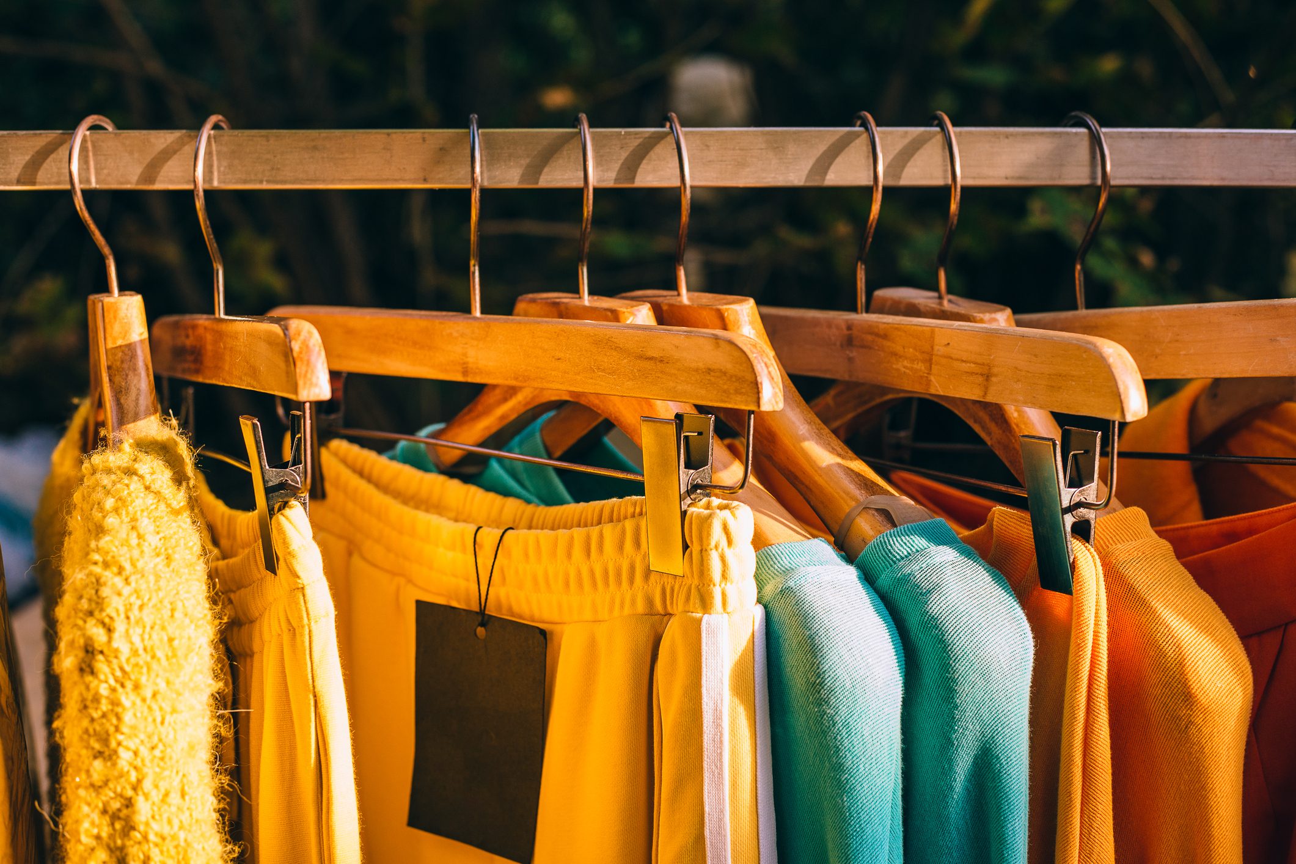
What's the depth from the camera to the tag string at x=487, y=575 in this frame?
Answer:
roughly 32.1 inches
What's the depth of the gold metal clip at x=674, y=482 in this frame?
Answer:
roughly 28.3 inches
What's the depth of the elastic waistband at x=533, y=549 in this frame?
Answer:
roughly 31.0 inches
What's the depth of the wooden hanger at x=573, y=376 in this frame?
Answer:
roughly 30.7 inches
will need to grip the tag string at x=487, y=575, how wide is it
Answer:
roughly 0.6 inches
